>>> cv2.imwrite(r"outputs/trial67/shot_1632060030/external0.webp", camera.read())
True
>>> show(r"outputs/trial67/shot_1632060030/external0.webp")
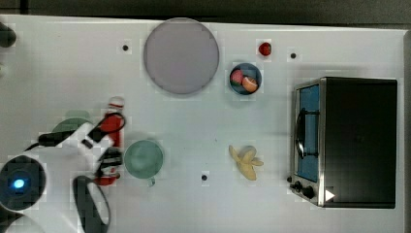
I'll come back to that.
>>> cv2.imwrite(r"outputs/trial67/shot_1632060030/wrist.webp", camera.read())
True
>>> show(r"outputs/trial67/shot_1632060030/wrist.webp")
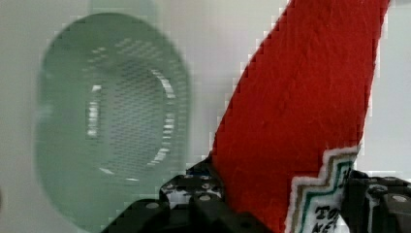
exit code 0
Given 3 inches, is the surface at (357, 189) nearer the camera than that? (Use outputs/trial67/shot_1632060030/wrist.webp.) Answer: no
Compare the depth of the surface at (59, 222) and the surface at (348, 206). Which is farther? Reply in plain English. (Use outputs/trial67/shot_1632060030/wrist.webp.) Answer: It's the surface at (59, 222).
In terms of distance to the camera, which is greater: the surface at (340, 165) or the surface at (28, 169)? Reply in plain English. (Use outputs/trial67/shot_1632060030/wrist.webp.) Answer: That would be the surface at (28, 169).
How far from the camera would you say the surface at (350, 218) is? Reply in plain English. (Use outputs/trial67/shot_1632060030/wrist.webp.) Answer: The depth is 5.3 inches.
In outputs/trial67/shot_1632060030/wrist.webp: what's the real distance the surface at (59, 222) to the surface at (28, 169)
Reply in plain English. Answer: I'd say 3.2 inches.
